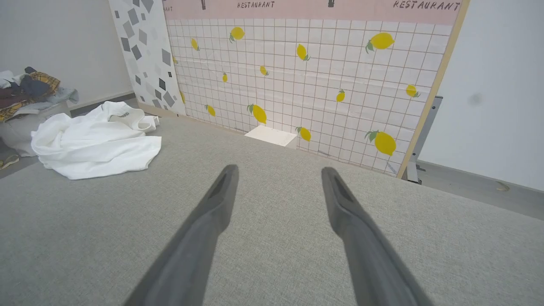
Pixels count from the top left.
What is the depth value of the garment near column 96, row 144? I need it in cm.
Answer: 38.7 centimetres.
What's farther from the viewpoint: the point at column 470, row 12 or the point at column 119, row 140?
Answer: The point at column 470, row 12.
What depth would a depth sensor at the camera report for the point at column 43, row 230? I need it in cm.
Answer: 27.3 centimetres.
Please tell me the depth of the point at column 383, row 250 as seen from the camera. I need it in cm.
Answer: 6.3 centimetres.
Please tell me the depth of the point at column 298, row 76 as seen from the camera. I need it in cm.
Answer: 88.1 centimetres.
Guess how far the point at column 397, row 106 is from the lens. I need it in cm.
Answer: 74.7 centimetres.
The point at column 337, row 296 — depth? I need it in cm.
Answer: 20.7 centimetres.
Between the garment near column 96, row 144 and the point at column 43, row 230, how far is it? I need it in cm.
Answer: 16.9 centimetres.
